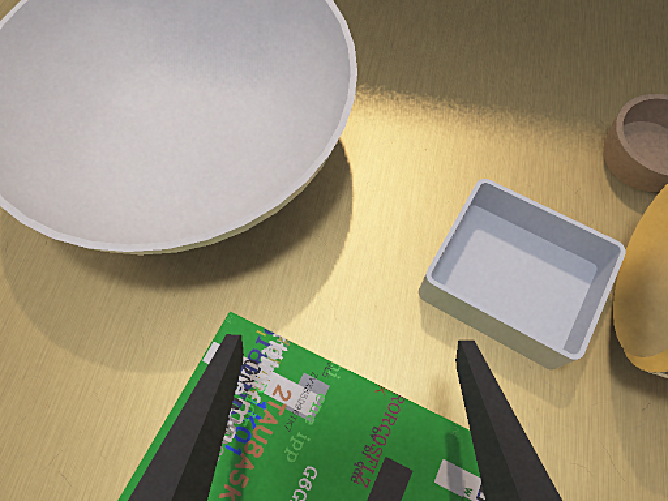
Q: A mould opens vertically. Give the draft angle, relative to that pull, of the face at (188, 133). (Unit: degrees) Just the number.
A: 90
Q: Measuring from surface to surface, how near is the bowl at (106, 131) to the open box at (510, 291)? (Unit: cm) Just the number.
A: 6.1
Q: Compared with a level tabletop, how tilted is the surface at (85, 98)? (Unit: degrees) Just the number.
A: 42
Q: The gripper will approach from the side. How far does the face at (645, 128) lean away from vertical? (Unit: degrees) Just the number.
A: 88
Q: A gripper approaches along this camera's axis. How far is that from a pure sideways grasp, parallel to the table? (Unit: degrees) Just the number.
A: 67
